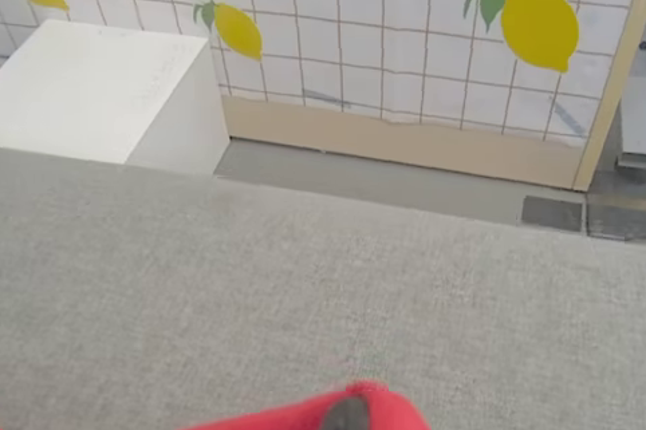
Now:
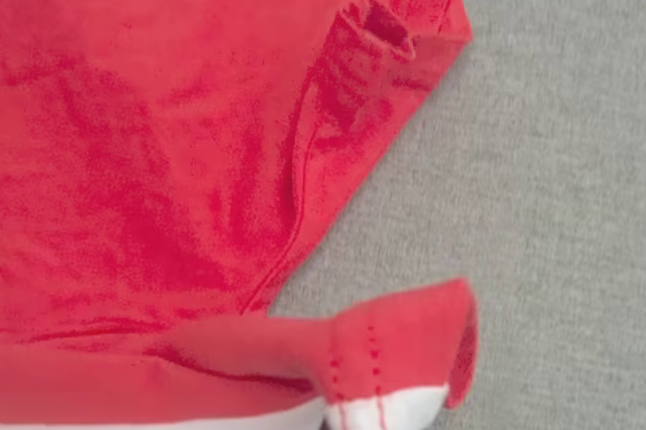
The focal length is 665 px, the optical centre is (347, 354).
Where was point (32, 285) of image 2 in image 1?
out of view
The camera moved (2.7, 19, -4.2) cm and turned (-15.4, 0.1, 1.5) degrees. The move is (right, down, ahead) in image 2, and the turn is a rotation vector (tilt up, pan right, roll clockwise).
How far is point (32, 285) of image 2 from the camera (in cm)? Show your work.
Match in image 1: out of view, so can't triangulate
Depth ≈ 20.1 cm
